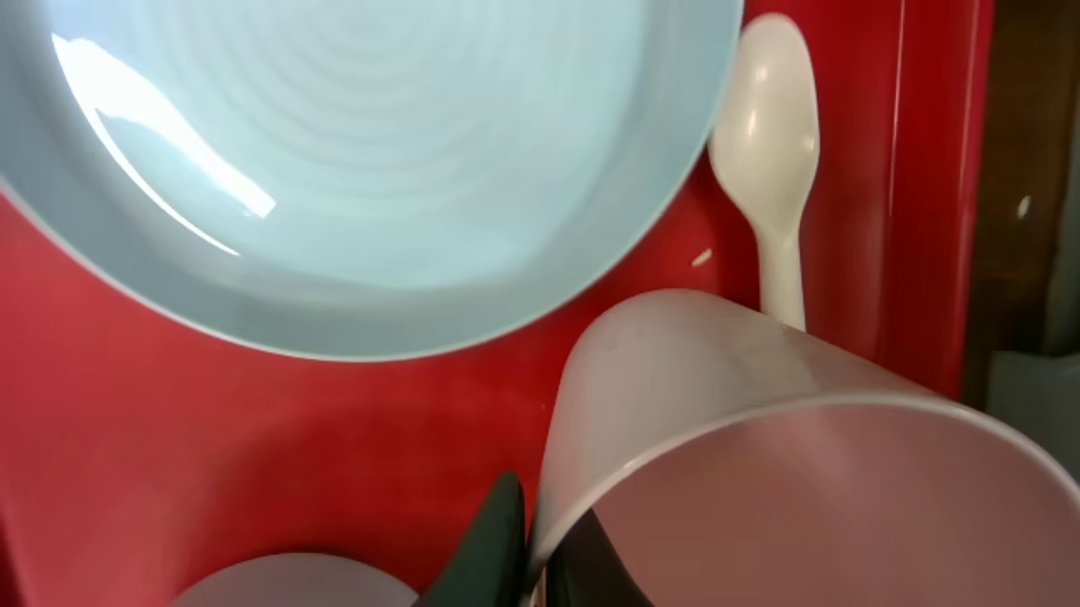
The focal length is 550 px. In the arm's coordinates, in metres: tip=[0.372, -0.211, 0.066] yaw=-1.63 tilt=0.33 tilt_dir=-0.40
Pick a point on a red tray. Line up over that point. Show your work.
Red tray: pixel (205, 454)
Going straight down, the gripper lands at: (511, 385)
Gap right in the image ≈ -0.089 m
Gap up in the image ≈ -0.019 m
Image right, in the arm's axes = (cos(yaw), sin(yaw)) = (cos(-1.63), sin(-1.63)) = (-0.059, -0.998)
Image up, in the arm's axes = (-sin(yaw), cos(yaw)) = (0.998, -0.059)
Move = gap right × image right + gap up × image up = -0.089 × (-0.059, -0.998) + (-0.019) × (0.998, -0.059) = (-0.014, 0.090) m
New position = tip + move = (0.372, -0.211) + (-0.014, 0.090) = (0.358, -0.121) m
Length of the move = √((-0.014)² + 0.090²) = 0.091 m
Lined up before the move (within 0.02 m)? 0.091 ≥ 0.02, so no
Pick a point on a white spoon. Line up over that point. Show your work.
White spoon: pixel (763, 142)
Going straight down, the gripper lands at: (511, 385)
Gap right in the image ≈ 0.068 m
Gap up in the image ≈ 0.070 m
Image right, in the arm's axes = (cos(yaw), sin(yaw)) = (cos(-1.63), sin(-1.63)) = (-0.059, -0.998)
Image up, in the arm's axes = (-sin(yaw), cos(yaw)) = (0.998, -0.059)
Move = gap right × image right + gap up × image up = 0.068 × (-0.059, -0.998) + 0.070 × (0.998, -0.059) = (0.066, -0.072) m
New position = tip + move = (0.372, -0.211) + (0.066, -0.072) = (0.438, -0.283) m
Length of the move = √(0.066² + (-0.072)²) = 0.098 m
Lined up before the move (within 0.02 m)? 0.098 ≥ 0.02, so no
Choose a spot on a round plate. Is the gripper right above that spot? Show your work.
Round plate: pixel (355, 176)
Going straight down, the gripper lands at: (511, 385)
Gap right in the image ≈ -0.043 m
Gap up in the image ≈ 0.060 m
Image right, in the arm's axes = (cos(yaw), sin(yaw)) = (cos(-1.63), sin(-1.63)) = (-0.059, -0.998)
Image up, in the arm's axes = (-sin(yaw), cos(yaw)) = (0.998, -0.059)
Move = gap right × image right + gap up × image up = -0.043 × (-0.059, -0.998) + 0.060 × (0.998, -0.059) = (0.062, 0.039) m
New position = tip + move = (0.372, -0.211) + (0.062, 0.039) = (0.434, -0.172) m
Length of the move = √(0.062² + 0.039²) = 0.073 m
Lined up (within 0.02 m)? 0.073 ≥ 0.02, so no
